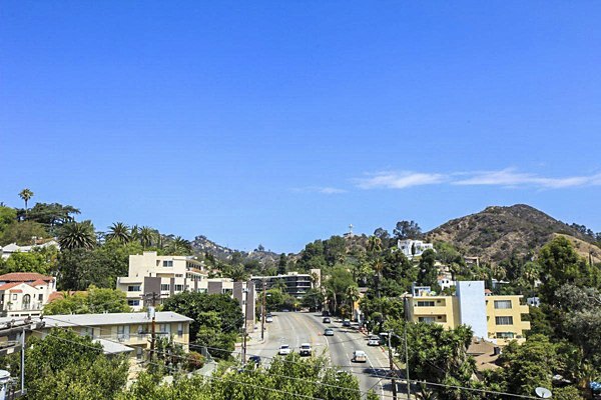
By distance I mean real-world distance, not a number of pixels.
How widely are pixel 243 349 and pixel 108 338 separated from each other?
1726 centimetres

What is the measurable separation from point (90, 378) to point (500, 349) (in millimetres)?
44523

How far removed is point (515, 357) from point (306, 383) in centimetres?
2152

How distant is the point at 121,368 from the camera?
37031mm

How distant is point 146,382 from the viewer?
29953mm

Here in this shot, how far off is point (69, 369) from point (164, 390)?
30.8ft

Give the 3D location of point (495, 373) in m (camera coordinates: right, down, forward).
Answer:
(15.99, 14.26, 44.25)

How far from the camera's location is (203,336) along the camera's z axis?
236 feet

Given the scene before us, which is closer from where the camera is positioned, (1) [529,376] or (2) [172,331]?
(1) [529,376]

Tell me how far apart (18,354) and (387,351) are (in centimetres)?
5332

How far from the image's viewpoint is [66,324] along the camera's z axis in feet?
191

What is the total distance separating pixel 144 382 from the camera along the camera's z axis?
2995 cm

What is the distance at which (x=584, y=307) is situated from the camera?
178ft

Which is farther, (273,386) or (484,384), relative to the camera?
(484,384)

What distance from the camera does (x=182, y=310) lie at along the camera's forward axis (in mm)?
78500

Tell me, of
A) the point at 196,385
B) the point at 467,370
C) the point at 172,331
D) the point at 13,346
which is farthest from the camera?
the point at 172,331

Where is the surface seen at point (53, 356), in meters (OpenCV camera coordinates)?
(-18.35, 11.65, 40.06)

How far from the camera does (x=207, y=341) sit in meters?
71.1

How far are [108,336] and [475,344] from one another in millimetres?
42936

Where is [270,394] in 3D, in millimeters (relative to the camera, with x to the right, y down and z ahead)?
(-1609, 10608, 29359)

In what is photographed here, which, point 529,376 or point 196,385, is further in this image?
point 529,376

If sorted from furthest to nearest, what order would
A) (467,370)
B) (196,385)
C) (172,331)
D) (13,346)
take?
(172,331) > (467,370) > (13,346) > (196,385)

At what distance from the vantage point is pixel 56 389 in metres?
31.7
